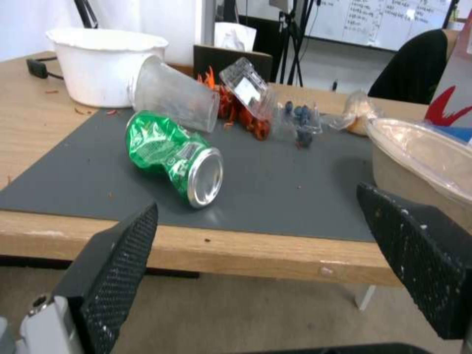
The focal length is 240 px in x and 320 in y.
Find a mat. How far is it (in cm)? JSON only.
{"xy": [275, 191], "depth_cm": 32.5}
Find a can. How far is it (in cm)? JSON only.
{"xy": [174, 158], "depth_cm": 27.2}
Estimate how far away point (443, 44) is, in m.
1.527
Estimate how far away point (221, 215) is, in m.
0.276
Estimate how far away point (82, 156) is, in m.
0.330
